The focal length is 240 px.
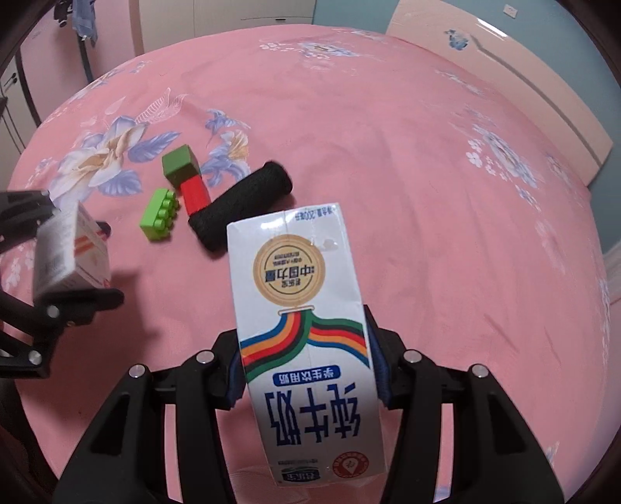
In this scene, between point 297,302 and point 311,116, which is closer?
point 297,302

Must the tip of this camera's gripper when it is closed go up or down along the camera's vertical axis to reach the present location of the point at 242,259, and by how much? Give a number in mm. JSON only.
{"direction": "up", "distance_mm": 34}

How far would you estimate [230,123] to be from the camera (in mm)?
230

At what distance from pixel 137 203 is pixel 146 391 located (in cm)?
19.8

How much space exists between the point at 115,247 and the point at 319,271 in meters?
0.19

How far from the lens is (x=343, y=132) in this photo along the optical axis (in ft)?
0.89

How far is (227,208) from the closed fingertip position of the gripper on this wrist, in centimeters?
9.8

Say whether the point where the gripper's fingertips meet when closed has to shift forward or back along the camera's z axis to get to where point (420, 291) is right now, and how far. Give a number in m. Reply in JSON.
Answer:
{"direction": "forward", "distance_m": 0.052}

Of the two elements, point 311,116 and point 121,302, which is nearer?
point 121,302

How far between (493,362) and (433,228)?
14.8 cm

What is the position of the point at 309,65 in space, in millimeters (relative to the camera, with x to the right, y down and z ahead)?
(3, -412, 402)

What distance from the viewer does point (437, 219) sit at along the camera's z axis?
0.22 m

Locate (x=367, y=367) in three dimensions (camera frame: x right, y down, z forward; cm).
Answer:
(2.1, 4.1, 7.7)

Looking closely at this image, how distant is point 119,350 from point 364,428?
0.17 metres

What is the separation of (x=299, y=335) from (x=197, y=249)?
0.13 metres

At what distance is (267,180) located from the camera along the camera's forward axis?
0.17 metres

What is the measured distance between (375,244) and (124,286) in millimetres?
214

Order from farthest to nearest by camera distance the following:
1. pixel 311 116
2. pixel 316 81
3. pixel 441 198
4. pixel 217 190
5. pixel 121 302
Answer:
pixel 316 81 → pixel 311 116 → pixel 441 198 → pixel 217 190 → pixel 121 302

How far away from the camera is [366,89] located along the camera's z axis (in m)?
0.36

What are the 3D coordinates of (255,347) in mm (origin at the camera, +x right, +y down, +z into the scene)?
(-19, 34, 81)

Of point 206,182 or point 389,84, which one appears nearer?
point 206,182

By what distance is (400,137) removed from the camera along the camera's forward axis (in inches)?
11.50

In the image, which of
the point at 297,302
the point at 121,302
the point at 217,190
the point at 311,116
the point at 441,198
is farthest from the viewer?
the point at 311,116

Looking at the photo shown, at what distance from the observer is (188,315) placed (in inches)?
5.89

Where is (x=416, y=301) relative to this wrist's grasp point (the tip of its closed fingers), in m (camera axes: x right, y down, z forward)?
(0.087, 0.002, 0.047)

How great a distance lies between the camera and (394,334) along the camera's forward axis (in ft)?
0.30

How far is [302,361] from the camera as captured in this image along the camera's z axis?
7.9cm
